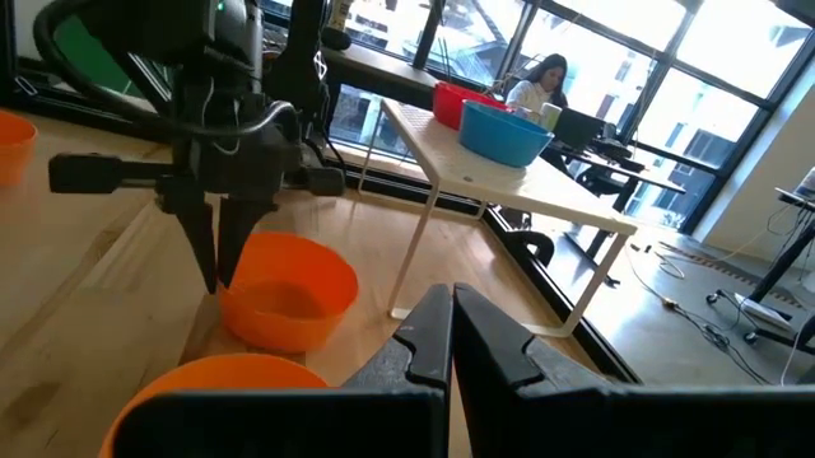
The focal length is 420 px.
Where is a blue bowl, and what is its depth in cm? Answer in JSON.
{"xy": [499, 135], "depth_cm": 46.9}
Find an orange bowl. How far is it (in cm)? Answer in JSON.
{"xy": [289, 297], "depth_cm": 38.9}
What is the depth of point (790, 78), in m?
3.848
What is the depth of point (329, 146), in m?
0.723
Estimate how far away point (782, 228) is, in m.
3.849
